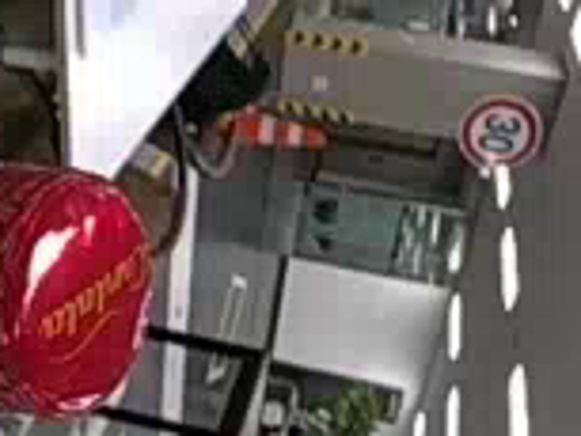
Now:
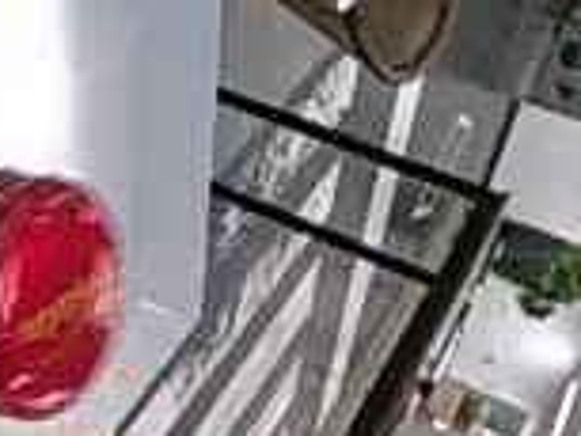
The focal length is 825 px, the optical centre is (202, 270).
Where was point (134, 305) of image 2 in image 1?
out of view
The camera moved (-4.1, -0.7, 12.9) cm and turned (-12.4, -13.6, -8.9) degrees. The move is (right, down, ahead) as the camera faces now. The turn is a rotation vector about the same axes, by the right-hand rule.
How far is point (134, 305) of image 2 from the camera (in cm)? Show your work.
Same point in image 1: out of view, so can't triangulate
Estimated depth: about 45.3 cm
